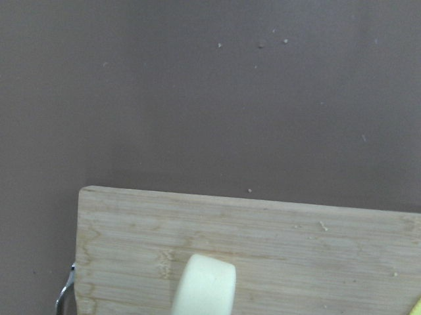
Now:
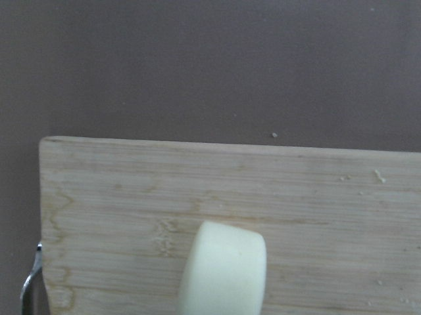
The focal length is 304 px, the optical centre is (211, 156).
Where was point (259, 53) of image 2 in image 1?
[240, 129]
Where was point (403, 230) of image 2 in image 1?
[342, 267]
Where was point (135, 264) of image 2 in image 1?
[142, 284]
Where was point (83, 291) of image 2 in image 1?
[103, 302]
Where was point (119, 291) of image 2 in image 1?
[130, 304]
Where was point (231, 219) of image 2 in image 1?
[214, 253]
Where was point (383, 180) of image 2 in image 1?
[326, 229]
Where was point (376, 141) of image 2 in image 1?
[326, 197]
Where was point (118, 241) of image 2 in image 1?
[131, 265]
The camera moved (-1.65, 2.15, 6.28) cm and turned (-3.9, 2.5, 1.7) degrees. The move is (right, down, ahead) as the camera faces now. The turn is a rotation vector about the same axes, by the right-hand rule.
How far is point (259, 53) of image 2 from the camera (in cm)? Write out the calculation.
In image 1: (240, 129)
Lens distortion: small
Without the rotation = (240, 129) rotated by (3.9, -2.5, -1.7) degrees = (226, 107)
Shift in y = 107 − 53 = 54 px
Pixels from centre = 107 − 156 = -49 px
Depth = (focal length × move down − pixels from centre × move ahead) ÷ shift = (304 × 2.15 − (-49) × 6.28) ÷ 54 = (653.6 − (-307.72)) ÷ 54 = 961.32 ÷ 54 = 17.8 cm
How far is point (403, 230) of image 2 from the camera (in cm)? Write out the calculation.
In image 1: (342, 267)
Lens distortion: small
Without the rotation = (342, 267) rotated by (3.9, -2.5, -1.7) degrees = (327, 239)
Shift in x = 327 − 403 = -76 px
Pixels from centre = 327 − 211 = 116 px
Depth = (focal length × move right − pixels from centre × move ahead) ÷ shift = (304 × (-1.65) − 116 × 6.28) ÷ (-76) = (-501.6 − 728.48) ÷ (-76) = -1230.08 ÷ (-76) = 16.2 cm
